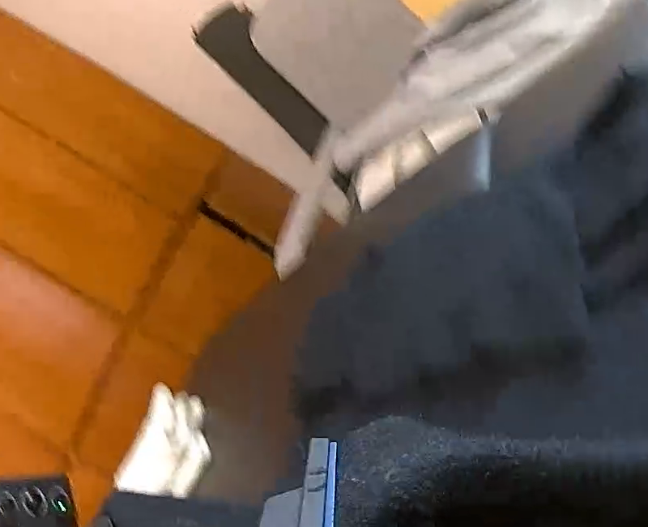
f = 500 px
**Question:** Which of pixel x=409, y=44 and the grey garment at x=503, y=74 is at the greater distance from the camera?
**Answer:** Looks like pixel x=409, y=44.

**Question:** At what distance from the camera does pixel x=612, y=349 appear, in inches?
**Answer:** Looks like 9 inches.

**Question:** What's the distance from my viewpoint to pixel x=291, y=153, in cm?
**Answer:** About 173 centimeters from the camera.

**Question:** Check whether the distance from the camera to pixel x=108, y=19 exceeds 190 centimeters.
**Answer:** no

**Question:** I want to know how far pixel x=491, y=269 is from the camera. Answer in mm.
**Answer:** I'd estimate 316 millimeters.

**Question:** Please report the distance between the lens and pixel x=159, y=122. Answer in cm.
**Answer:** Around 164 centimeters.

